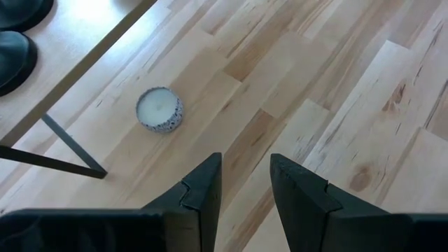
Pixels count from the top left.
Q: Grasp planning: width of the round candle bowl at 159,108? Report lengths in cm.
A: Roughly 6.5cm
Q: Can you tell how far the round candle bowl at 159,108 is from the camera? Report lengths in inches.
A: Roughly 12.0in
